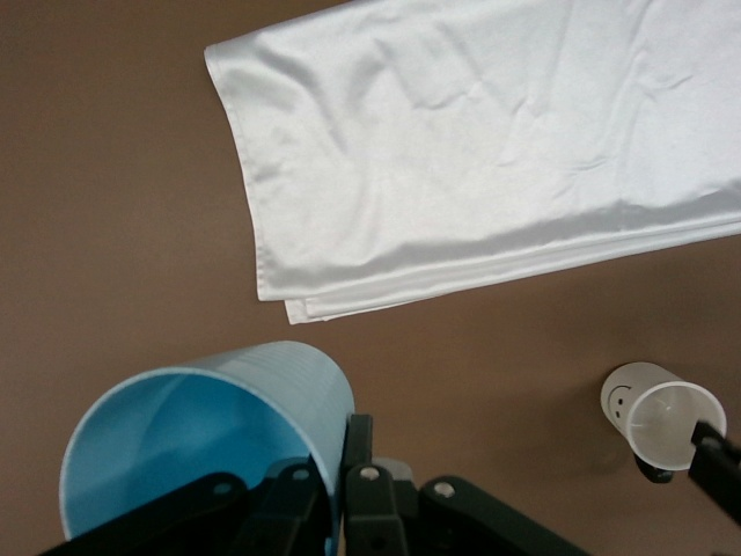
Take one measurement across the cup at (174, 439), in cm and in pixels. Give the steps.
Physical size: about 7.8 cm
Opposite edges: (73, 433), (342, 450)
Apparent size = sqrt((342 - 73)^2 + (450 - 433)^2) = 270 px
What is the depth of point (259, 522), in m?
0.091
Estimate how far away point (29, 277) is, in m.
0.610
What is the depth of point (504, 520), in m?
0.098
